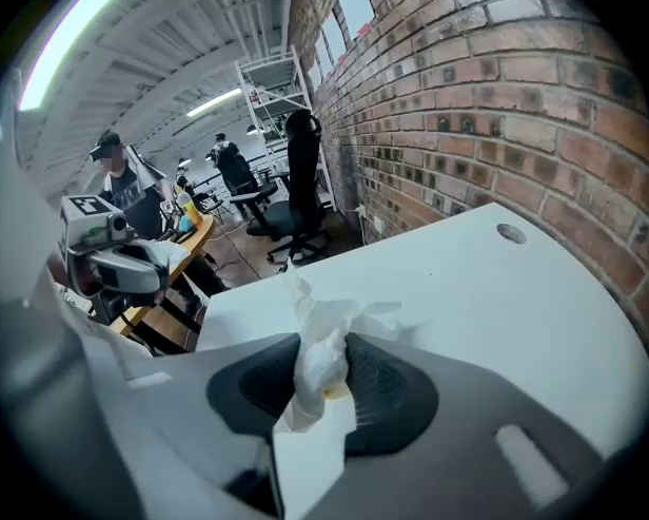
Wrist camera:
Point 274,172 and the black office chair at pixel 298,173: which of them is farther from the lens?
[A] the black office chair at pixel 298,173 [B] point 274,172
B
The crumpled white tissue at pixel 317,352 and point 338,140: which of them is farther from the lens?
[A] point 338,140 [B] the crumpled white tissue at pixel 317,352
A
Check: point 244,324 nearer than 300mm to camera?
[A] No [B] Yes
B
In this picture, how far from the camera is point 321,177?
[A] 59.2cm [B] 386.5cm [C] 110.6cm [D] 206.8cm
D
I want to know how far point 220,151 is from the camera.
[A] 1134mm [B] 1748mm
B
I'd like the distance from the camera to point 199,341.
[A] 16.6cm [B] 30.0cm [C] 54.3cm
A
